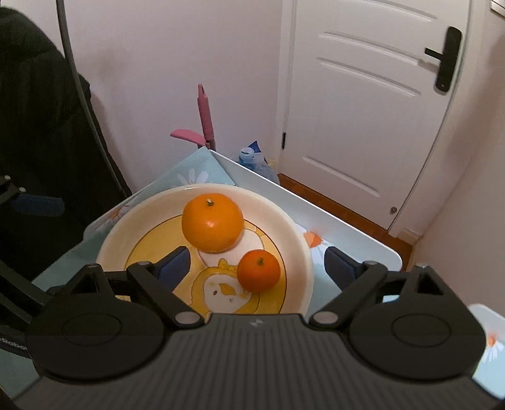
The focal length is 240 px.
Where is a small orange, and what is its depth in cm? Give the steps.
Position in the image: (259, 270)
Edges: (237, 278), (279, 263)
Apparent size = √((279 − 237)² + (278 − 263)²) = 45 px
Real size ≈ 3.8 cm
Distance = focal length × real size / apparent size = 240 × 3.8 / 45 = 20.3 cm
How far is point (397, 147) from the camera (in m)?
0.914
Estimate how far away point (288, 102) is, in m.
1.177
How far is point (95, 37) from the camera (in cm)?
39.9
